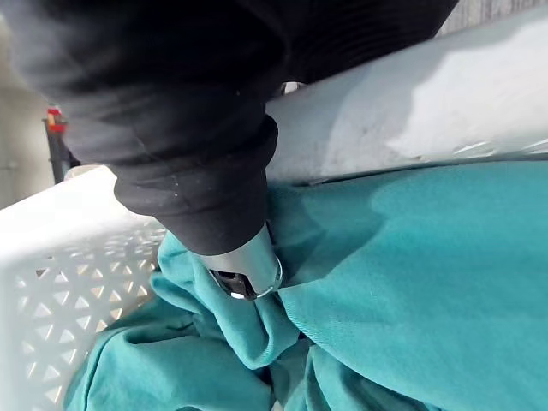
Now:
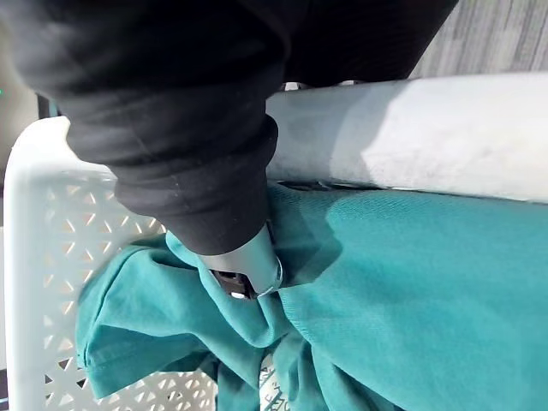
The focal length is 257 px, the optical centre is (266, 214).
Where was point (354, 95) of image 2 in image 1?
moved
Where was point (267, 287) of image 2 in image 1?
on the gripper
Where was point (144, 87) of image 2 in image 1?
on the gripper
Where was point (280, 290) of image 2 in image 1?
on the gripper
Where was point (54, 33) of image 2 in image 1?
on the gripper
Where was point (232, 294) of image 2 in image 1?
on the gripper
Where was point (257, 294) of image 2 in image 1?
on the gripper
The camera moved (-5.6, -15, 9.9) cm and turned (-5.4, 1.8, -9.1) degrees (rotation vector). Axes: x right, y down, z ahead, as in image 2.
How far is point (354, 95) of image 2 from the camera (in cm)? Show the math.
In image 1: it moved, so can't triangulate
Estimated depth ≈ 6.6 cm
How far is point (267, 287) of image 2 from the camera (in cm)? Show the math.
In image 1: it moves with the camera, so can't triangulate
Estimated depth ≈ 8.8 cm
